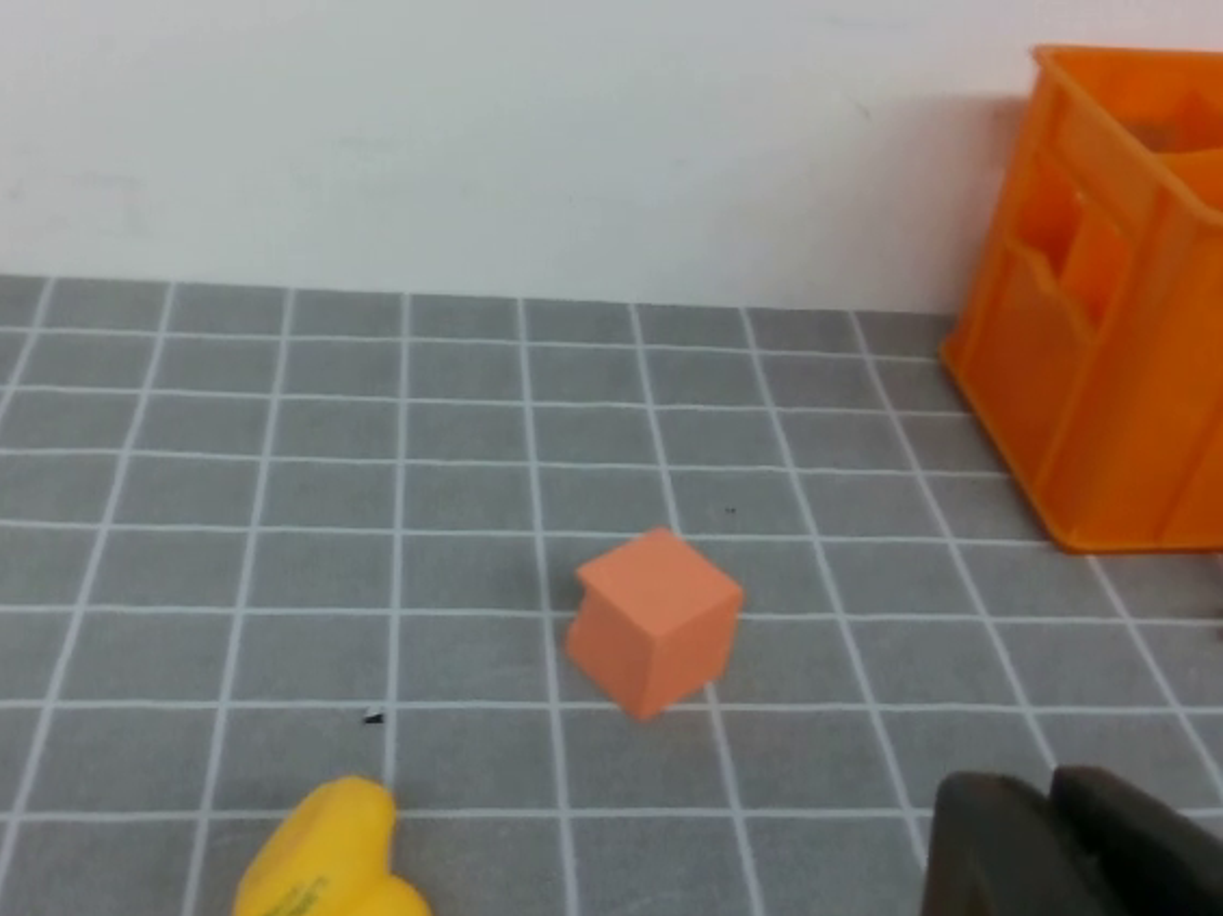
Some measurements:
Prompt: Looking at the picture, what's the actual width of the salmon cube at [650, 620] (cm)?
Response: roughly 5.6 cm

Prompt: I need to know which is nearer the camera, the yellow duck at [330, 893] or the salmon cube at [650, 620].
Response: the yellow duck

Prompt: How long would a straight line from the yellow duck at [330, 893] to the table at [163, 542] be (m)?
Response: roughly 0.185 m

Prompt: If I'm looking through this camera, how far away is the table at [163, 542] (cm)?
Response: roughly 44.7 cm

